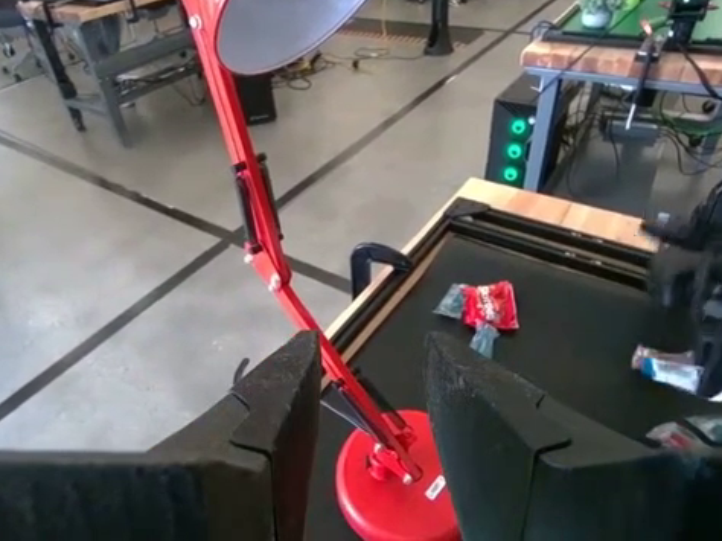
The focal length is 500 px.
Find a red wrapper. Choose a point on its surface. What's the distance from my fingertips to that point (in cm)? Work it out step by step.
Where the fingertips would meet: pixel (377, 356), depth: about 11.0 cm
Red wrapper: pixel (489, 299), depth: about 68.2 cm
Forward = object depth - fingertip depth = 68.2 - 11.0 = 57.2 cm
Right of the fingertips: about 20.8 cm
Down from the fingertips: about 2.1 cm
Distance = sqrt(forward^2 + right^2 + down^2) = sqrt(57.2^2 + 20.8^2 + 2.1^2) = 60.9 cm
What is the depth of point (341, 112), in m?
3.507
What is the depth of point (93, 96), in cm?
351.1
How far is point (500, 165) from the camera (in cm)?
233.1
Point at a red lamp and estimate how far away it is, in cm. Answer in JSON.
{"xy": [259, 29], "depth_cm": 28.4}
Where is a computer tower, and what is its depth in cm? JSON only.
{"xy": [256, 96], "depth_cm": 339.6}
